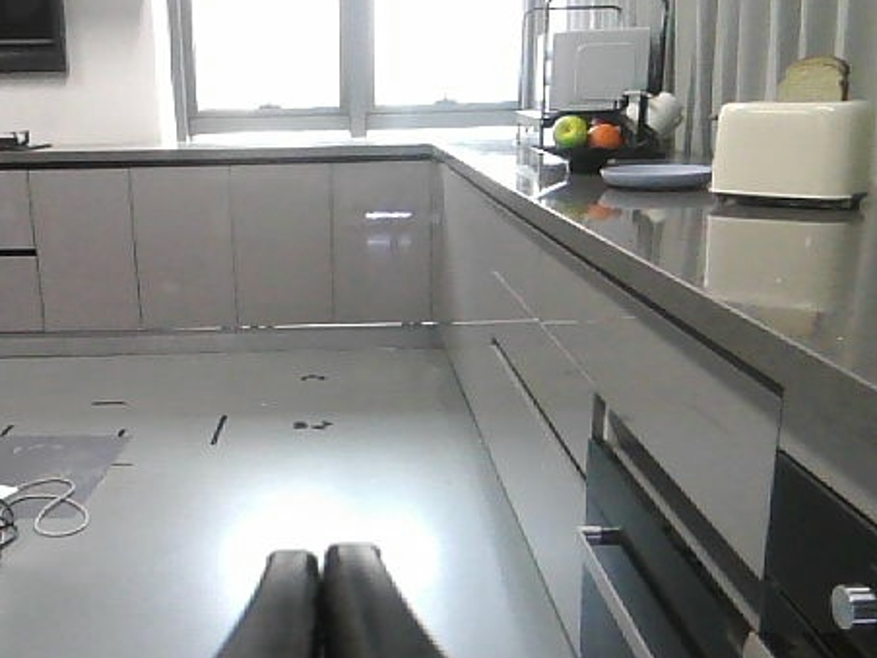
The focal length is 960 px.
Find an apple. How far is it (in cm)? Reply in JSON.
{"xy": [569, 131], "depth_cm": 221.9}
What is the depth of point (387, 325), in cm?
397.2
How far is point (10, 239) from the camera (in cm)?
392.5
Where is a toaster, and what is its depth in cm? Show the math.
Position in the image: (780, 150)
Edges: (791, 101), (791, 202)
Size in pixels = 202 - 101 = 101 px
Real size: about 15.1 cm
Depth = focal length * real size / size in pixels = 960 * 15.1 / 101 = 143.5 cm
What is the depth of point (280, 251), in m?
3.898
